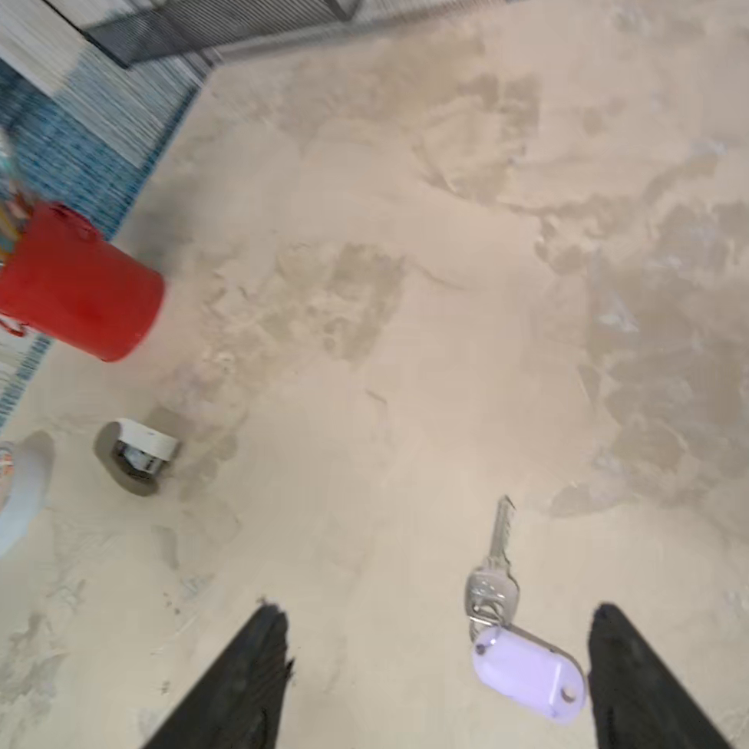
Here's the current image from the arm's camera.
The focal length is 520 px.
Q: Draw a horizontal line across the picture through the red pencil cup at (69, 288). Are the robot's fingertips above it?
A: no
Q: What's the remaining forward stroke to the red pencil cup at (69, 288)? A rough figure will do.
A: 33 centimetres
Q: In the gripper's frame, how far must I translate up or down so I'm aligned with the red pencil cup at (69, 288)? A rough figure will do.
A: down by 5 centimetres
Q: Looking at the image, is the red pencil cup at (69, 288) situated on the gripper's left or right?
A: left
